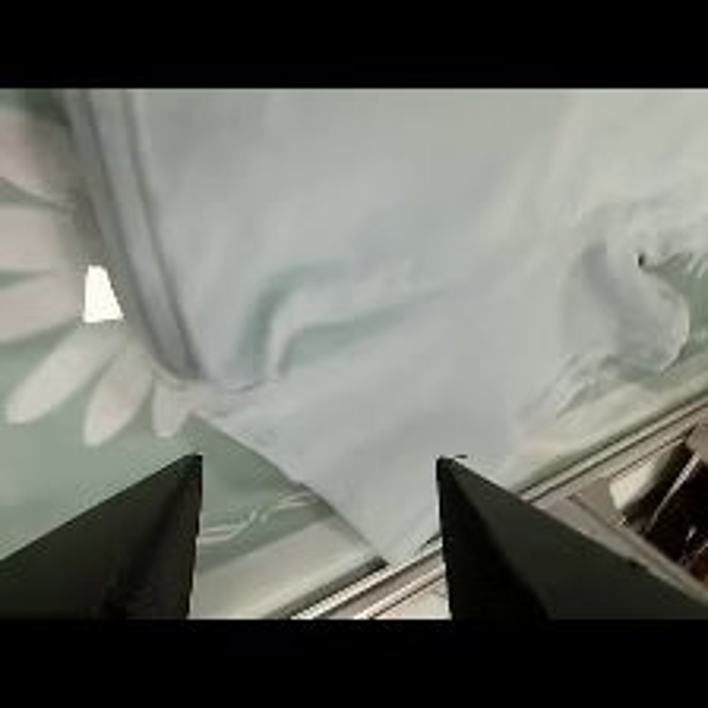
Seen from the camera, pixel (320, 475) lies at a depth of 26.9 cm.
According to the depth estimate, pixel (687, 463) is 62.5 cm from the camera.
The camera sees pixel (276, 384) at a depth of 22.2 cm.
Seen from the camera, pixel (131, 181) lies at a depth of 15.6 cm.
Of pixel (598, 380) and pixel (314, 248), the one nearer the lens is pixel (314, 248).
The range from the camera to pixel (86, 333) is 17.0 cm.
